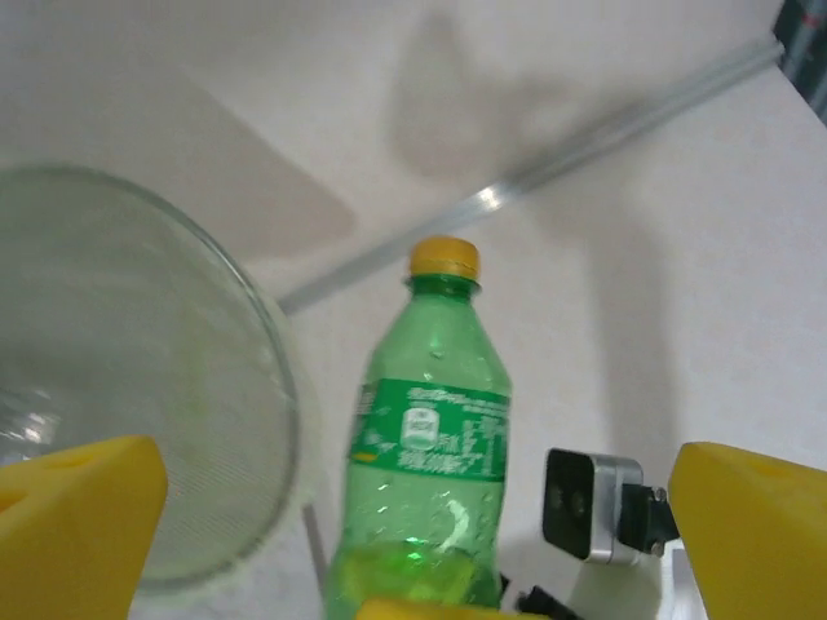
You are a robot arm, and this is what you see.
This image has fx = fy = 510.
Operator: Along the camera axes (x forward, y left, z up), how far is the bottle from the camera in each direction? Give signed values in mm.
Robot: 176, -5, -54
